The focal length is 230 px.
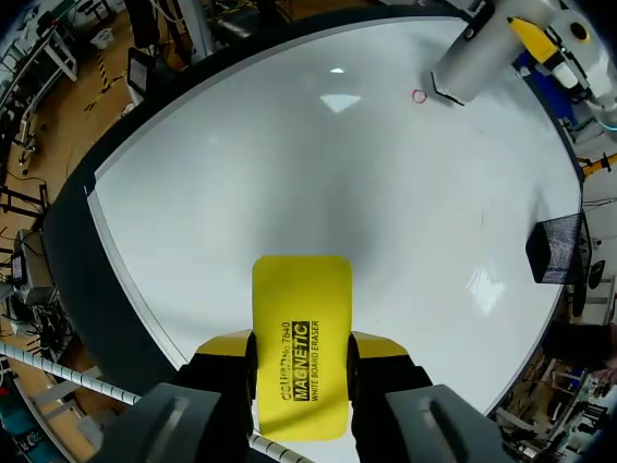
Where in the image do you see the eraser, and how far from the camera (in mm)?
[299, 344], 93 mm

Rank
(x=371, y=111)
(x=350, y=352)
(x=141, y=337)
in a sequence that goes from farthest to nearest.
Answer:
(x=371, y=111) → (x=141, y=337) → (x=350, y=352)

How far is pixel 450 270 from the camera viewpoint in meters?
0.196

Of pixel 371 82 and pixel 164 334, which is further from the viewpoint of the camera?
pixel 371 82

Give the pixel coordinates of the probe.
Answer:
[482,57]

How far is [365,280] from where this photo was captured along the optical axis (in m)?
0.188

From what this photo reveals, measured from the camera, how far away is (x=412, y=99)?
8.67 inches

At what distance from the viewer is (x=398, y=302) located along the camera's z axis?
18.8cm

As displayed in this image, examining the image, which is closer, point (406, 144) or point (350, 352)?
point (350, 352)

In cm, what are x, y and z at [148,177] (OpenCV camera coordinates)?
(-15.7, -5.5, 18.3)

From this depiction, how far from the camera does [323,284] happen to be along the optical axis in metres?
0.102

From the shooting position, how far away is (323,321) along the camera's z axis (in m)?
0.097

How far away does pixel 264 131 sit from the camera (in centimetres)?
19.8

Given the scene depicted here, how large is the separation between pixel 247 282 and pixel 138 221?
0.124 m

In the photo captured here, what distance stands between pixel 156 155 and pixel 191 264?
0.119 m

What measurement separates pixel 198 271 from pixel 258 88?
0.627ft

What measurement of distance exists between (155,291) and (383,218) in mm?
217

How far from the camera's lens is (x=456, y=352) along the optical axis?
0.186 m

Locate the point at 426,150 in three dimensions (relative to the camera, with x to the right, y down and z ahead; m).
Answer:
(0.126, -0.086, 0.211)
